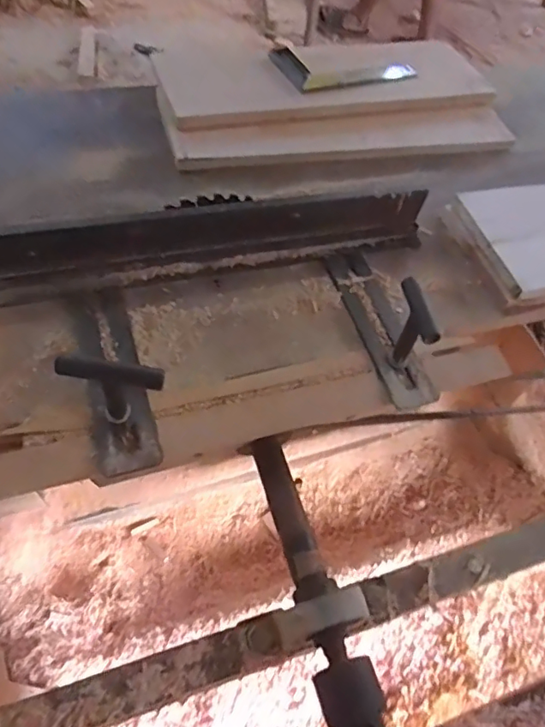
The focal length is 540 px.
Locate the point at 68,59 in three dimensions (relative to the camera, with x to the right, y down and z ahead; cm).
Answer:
(-84.9, -126.7, 225.4)

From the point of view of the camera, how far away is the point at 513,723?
58.2 cm

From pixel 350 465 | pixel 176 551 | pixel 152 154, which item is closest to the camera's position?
pixel 152 154

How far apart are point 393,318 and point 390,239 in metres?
0.149

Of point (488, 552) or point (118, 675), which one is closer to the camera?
point (118, 675)

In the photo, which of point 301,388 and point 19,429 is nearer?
point 19,429

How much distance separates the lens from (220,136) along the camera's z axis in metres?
0.851

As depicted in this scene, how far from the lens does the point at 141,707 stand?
1.790ft

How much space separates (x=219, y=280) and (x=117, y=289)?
132 mm

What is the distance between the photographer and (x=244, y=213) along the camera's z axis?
0.699m

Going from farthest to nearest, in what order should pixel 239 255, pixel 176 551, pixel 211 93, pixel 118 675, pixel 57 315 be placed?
1. pixel 211 93
2. pixel 176 551
3. pixel 239 255
4. pixel 57 315
5. pixel 118 675

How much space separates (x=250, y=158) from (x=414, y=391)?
457 mm

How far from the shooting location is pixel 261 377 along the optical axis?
0.647 metres

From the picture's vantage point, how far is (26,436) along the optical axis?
0.568 meters

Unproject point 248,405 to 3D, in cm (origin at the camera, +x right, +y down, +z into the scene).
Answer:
(-2.8, 4.8, 63.0)

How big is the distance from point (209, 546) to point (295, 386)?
30.94 inches

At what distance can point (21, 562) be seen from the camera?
114.1 cm

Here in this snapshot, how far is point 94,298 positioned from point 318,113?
50.1 cm

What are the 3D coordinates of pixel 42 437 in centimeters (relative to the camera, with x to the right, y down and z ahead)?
(-24.3, 7.8, 57.0)

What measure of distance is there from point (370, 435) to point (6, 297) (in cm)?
97.7

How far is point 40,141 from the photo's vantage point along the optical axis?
871 millimetres

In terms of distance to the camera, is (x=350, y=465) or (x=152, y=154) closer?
(x=152, y=154)

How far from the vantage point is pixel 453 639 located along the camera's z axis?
120.4 cm
